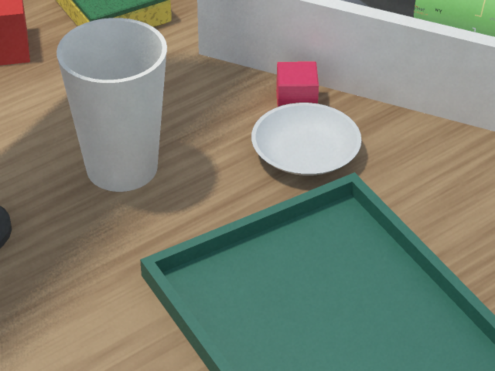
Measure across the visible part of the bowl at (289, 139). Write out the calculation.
True size ≈ 8.0 cm
Opposite edges: (251, 139), (360, 139)
Size in the image = 360 − 251 = 109 px
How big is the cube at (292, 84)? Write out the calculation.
True size ≈ 3.1 cm
Opposite edges: (276, 84), (318, 84)
Size in the image = 318 − 276 = 42 px
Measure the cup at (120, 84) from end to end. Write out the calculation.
True size ≈ 12.0 cm
Opposite edges: (103, 19), (146, 183)
Size in the image = √((146 − 103)² + (183 − 19)²) = 170 px
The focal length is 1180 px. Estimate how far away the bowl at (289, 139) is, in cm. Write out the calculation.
Depth = focal length × true size ÷ size in the image = 1180 × 8.0 ÷ 109 = 86.6 cm
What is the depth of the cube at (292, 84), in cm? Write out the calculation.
Depth = focal length × true size ÷ size in the image = 1180 × 3.1 ÷ 42 = 87.1 cm
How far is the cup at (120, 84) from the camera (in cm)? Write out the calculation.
Depth = focal length × true size ÷ size in the image = 1180 × 12.0 ÷ 170 = 83.3 cm
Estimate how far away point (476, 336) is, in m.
0.742
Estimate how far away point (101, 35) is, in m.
0.820
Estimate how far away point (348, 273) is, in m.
0.782
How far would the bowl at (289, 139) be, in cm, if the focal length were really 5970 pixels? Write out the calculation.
Depth = focal length × true size ÷ size in the image = 5970 × 8.0 ÷ 109 = 438.2 cm
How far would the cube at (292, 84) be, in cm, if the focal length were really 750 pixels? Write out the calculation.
Depth = focal length × true size ÷ size in the image = 750 × 3.1 ÷ 42 = 55.4 cm
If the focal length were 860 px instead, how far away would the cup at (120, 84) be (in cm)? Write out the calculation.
Depth = focal length × true size ÷ size in the image = 860 × 12.0 ÷ 170 = 60.7 cm
